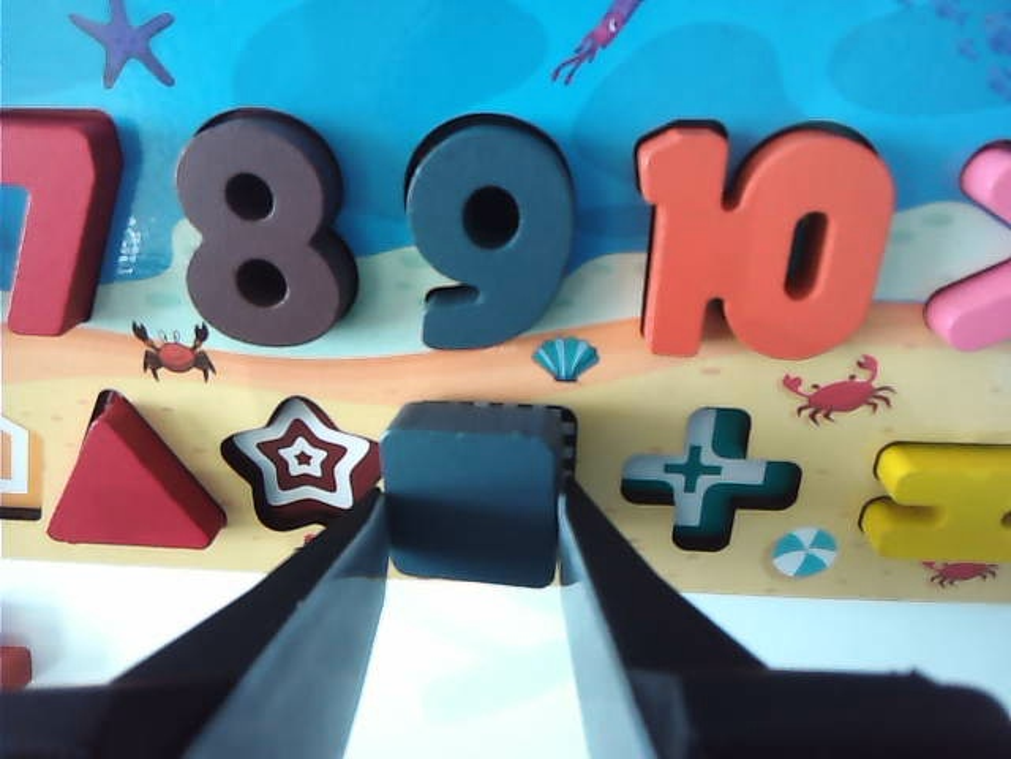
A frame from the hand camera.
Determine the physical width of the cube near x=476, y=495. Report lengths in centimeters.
From the image, the width of the cube near x=476, y=495 is estimated at 3.0 cm.

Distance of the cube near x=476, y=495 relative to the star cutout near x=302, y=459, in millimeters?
The real-world distance between the star cutout near x=302, y=459 and the cube near x=476, y=495 is approximately 52 mm.

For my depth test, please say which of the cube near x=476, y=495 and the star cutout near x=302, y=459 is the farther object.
When the cube near x=476, y=495 and the star cutout near x=302, y=459 are compared by camera distance, the farther is the star cutout.

